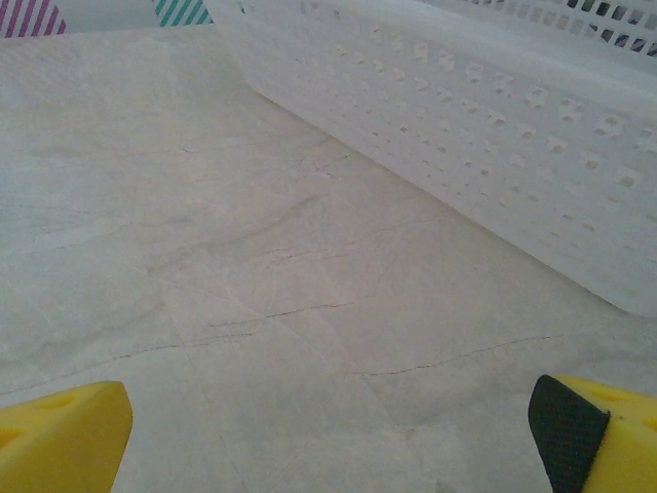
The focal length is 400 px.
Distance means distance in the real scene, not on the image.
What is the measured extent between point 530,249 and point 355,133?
0.365ft

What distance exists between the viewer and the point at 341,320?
17.5 cm

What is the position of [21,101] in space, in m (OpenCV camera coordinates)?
(-0.231, -0.112, 0.305)

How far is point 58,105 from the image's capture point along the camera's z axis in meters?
0.299

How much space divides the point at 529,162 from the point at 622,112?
0.145 feet

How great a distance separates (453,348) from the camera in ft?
0.540

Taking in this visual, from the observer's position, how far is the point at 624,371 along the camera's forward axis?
15.6 cm

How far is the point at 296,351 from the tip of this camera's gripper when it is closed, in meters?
0.076

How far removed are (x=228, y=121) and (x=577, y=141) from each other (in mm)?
214

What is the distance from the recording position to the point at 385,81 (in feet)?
0.584

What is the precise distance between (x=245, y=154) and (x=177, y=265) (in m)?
0.088

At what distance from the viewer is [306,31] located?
19.2cm

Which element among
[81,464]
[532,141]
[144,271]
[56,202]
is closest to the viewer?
[81,464]

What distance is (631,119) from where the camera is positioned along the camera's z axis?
4.24 inches

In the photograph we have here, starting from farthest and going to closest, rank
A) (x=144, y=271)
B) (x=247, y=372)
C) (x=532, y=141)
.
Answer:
(x=144, y=271)
(x=247, y=372)
(x=532, y=141)

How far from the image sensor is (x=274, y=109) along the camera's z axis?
0.922ft

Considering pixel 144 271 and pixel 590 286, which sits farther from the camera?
pixel 144 271

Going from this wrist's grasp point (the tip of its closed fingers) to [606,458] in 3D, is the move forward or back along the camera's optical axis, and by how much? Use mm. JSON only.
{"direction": "back", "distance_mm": 23}

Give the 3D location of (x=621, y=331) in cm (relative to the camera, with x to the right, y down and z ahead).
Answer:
(12.4, 3.5, 16.6)

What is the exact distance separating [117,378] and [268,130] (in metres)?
0.172

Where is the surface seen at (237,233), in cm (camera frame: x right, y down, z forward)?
(-4.5, -0.7, 20.9)

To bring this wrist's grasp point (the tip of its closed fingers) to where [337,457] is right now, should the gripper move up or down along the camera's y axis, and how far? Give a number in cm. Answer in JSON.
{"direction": "down", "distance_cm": 3.9}

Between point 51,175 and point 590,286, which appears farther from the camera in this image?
point 51,175

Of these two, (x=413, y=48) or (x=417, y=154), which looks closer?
(x=413, y=48)

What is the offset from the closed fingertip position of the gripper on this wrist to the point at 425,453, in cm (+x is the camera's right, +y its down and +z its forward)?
(3.4, 3.7, 4.8)

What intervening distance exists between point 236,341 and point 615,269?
156 millimetres

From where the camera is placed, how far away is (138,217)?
220 mm
